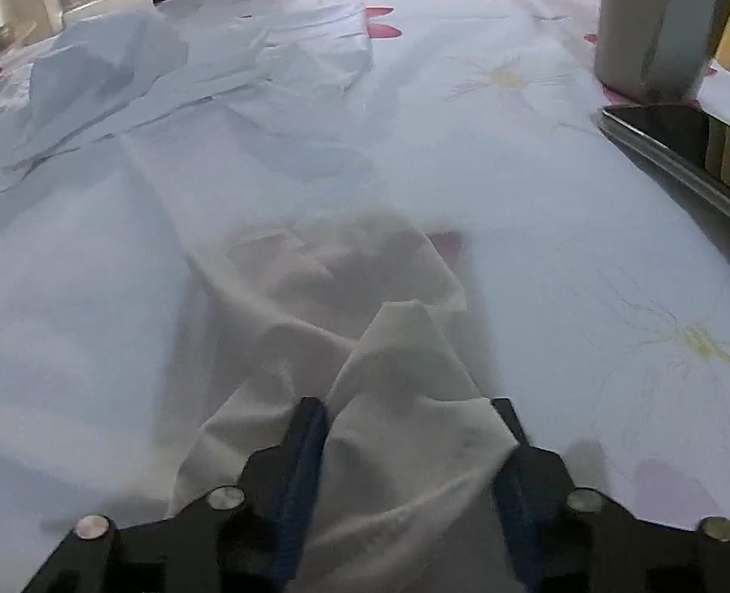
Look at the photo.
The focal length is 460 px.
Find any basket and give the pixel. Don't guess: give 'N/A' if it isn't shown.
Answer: N/A
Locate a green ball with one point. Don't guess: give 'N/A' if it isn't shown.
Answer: N/A
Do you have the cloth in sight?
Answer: yes
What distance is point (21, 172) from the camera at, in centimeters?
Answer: 22.6 cm from the camera.
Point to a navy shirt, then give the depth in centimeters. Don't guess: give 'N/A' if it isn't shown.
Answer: N/A
